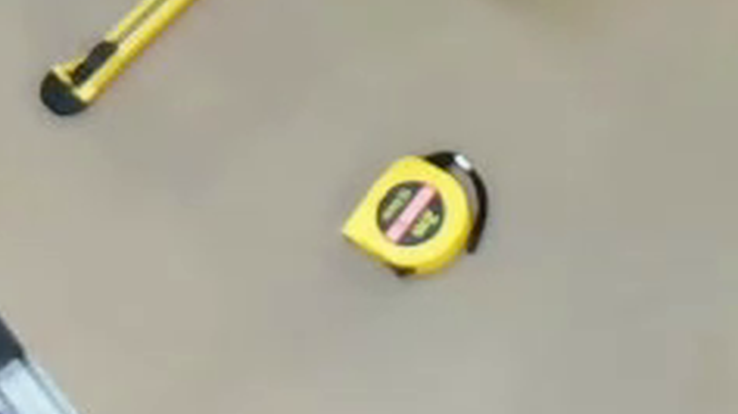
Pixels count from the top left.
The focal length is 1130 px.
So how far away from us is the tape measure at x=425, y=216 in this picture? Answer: 61.1 centimetres.
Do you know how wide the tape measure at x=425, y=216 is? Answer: 7.1 centimetres.
